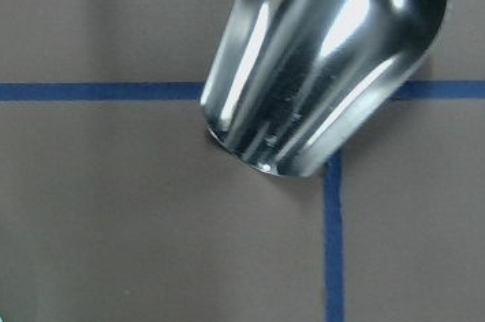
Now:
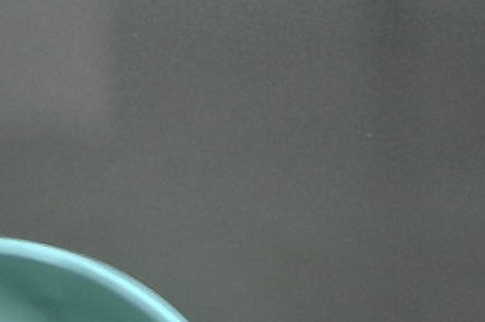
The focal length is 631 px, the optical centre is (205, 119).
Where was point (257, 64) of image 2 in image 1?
[36, 152]
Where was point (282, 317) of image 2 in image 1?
[44, 285]
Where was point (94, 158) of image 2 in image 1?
out of view
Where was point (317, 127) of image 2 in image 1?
[65, 186]
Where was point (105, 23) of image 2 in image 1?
out of view
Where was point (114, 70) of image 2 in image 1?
out of view
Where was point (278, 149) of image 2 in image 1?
[45, 197]
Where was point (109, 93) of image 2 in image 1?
out of view
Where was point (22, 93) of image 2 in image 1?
out of view
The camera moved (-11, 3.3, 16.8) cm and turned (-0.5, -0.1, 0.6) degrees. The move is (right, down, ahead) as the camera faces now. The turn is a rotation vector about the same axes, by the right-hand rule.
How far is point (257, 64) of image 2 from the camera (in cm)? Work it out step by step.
Same point in image 1: (36, 152)
Lens distortion: small
Corrected for the turn = (36, 152) rotated by (0.5, 0.1, -0.6) degrees = (38, 148)
Disparity in x = 38 − 257 = -219 px
Pixels from centre = 38 − 205 = -167 px
Depth = (focal length × move right − pixels from centre × move ahead) ÷ disparity = (631 × (-11) − (-167) × 16.8) ÷ (-219) = (-6941 − (-2805.6)) ÷ (-219) = -4135.4 ÷ (-219) = 18.9 cm
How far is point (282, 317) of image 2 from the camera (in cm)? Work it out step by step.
Same point in image 1: (44, 285)
Lens distortion: small
Corrected for the turn = (44, 285) rotated by (0.5, 0.1, -0.6) degrees = (47, 281)
Disparity in x = 47 − 282 = -235 px
Pixels from centre = 47 − 205 = -158 px
Depth = (focal length × move right − pixels from centre × move ahead) ÷ disparity = (631 × (-11) − (-158) × 16.8) ÷ (-235) = (-6941 − (-2654.4)) ÷ (-235) = -4286.6 ÷ (-235) = 18.2 cm
